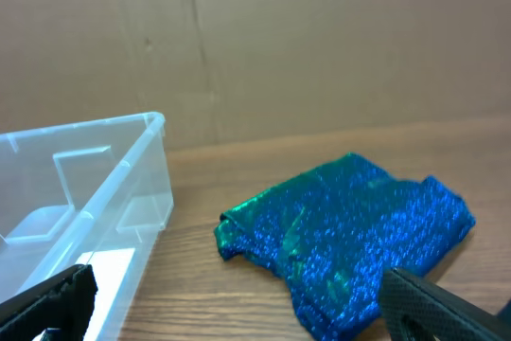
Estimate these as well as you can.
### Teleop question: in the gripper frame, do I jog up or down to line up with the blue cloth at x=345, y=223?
down

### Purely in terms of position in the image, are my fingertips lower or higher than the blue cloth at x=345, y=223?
lower

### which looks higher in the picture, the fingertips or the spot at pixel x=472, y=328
the fingertips

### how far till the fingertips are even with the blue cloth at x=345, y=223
191mm

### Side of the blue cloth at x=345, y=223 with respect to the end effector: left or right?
right

